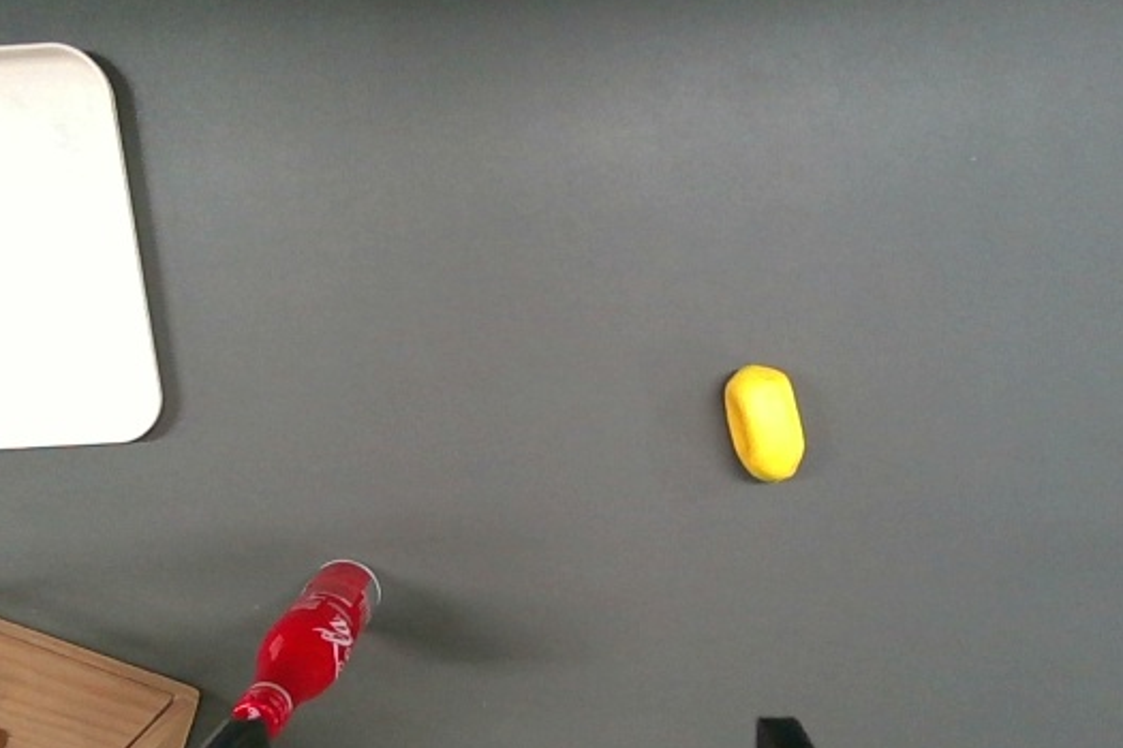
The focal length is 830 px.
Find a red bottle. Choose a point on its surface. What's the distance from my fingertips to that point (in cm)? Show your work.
Where the fingertips would meet: at (504, 734), depth ≈ 15.5 cm
Red bottle: at (304, 652), depth ≈ 49.4 cm
Ahead = object depth − fingertip depth = 49.4 − 15.5 = 33.9 cm
Right of the fingertips ≈ -14.1 cm
Down from the fingertips ≈ 6.8 cm
Straight-line distance = √(ahead² + right² + down²) = √(33.9² + (-14.1)² + 6.8²) = 37.3 cm
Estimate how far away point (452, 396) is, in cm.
59.1
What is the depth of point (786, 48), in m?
0.54
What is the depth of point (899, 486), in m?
0.60
